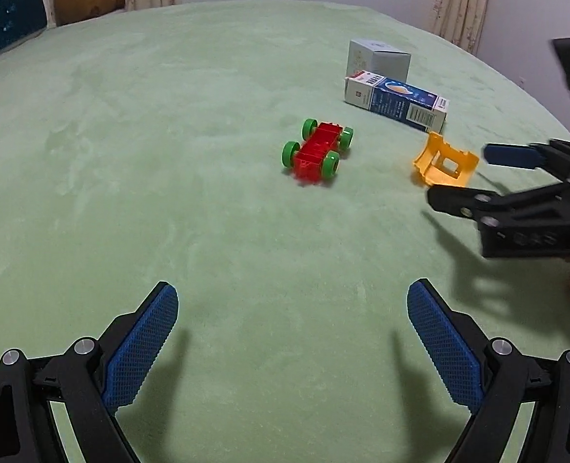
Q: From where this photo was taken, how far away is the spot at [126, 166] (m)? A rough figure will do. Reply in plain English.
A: Looking through the camera, the spot at [126, 166] is about 0.22 m away.
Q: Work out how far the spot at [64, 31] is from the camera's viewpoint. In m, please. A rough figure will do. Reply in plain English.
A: From where the picture was taken, the spot at [64, 31] is about 0.96 m away.
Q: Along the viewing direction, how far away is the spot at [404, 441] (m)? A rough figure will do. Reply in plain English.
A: The spot at [404, 441] has a depth from the camera of 0.10 m.
